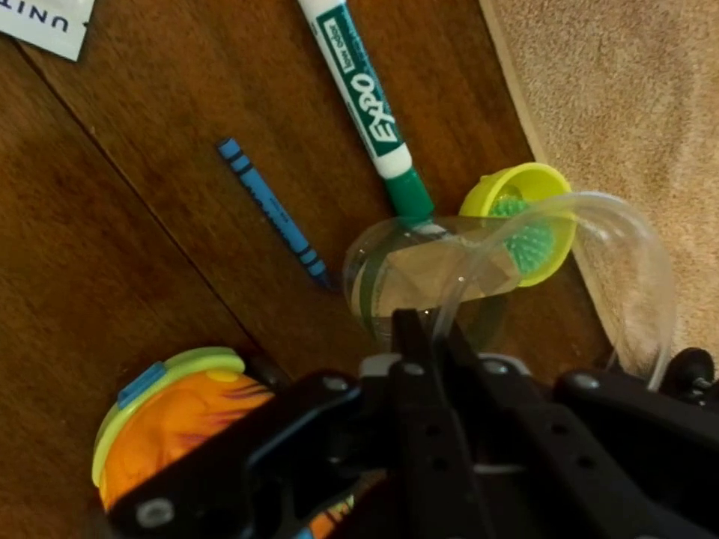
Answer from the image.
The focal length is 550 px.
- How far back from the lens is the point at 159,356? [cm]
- Approx. 23.4 centimetres.
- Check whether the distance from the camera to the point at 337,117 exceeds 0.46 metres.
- No.
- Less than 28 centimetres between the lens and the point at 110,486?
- Yes.
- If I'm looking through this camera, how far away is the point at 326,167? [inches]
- Approx. 9.9 inches.
